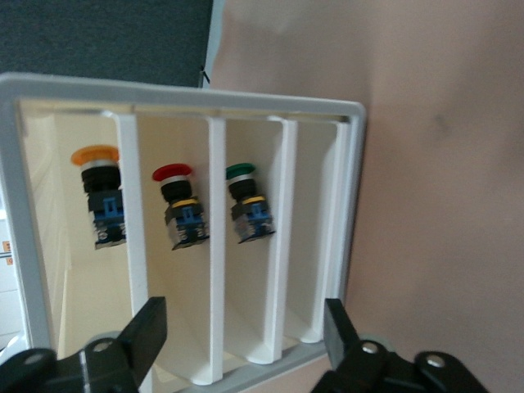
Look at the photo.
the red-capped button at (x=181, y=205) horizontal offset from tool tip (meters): 0.066 left
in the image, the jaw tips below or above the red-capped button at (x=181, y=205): below
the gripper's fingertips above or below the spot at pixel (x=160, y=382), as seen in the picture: above
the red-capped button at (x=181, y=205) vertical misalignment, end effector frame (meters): 0.046 up
